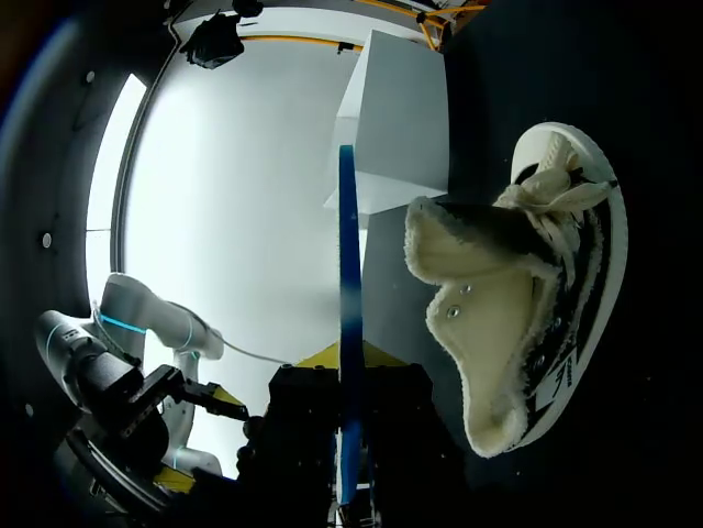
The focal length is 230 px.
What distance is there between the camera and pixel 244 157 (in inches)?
51.54

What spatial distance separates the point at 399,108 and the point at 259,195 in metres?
1.303

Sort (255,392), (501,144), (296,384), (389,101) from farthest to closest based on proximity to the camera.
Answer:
(255,392) → (389,101) → (501,144) → (296,384)

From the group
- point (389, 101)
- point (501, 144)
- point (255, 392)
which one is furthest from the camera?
point (255, 392)

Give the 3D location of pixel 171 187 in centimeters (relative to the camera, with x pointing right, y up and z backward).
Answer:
(-129.6, 52.7, -121.7)

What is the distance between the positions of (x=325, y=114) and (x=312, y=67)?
472 millimetres

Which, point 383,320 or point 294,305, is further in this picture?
point 294,305

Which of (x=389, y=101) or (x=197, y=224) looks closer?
(x=389, y=101)

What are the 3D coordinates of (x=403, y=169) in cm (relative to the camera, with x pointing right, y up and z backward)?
(6.6, 12.0, -28.4)

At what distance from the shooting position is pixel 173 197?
48.43 inches

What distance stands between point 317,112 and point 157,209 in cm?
135.5

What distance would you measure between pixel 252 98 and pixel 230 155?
46.8 centimetres

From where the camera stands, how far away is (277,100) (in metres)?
1.279

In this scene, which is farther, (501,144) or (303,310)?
(303,310)

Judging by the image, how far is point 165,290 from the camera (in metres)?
1.296

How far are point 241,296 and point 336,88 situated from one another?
1.620m

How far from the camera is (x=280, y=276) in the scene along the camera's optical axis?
1470 millimetres

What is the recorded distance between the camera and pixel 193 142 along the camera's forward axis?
1.205 meters

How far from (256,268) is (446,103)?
1.420m

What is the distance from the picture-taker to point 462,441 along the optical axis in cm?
18.8

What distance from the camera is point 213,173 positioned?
127.8cm

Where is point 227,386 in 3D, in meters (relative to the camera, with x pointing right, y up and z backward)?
(-0.935, -0.932, -1.360)

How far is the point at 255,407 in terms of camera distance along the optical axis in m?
1.419
